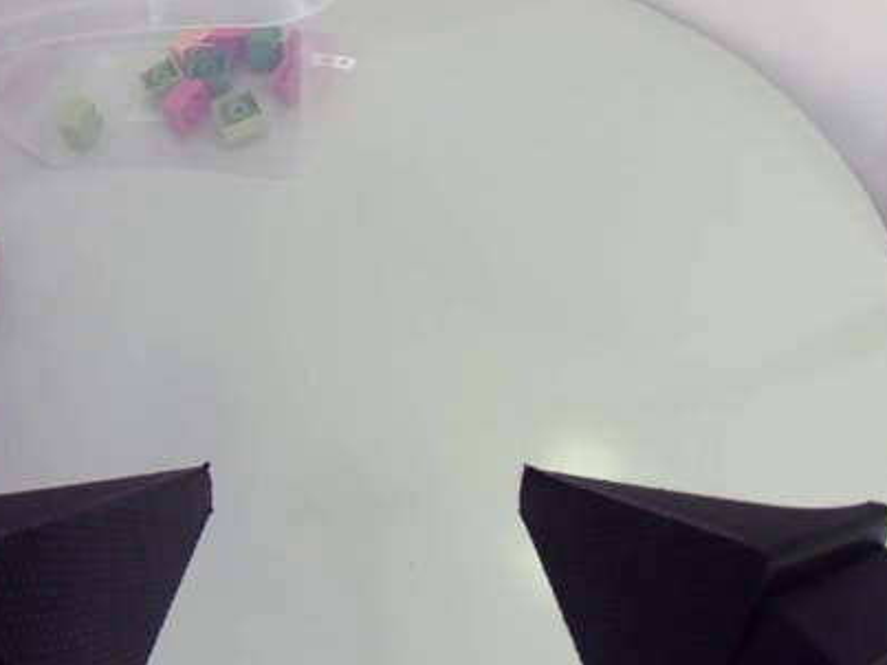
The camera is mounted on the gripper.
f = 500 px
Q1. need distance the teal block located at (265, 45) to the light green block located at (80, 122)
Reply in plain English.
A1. Taking depth into account, the teal block located at (265, 45) and the light green block located at (80, 122) are 0.165 m apart.

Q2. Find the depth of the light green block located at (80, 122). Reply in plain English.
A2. Relative to the camera, the light green block located at (80, 122) sits at a depth of 0.273 m.

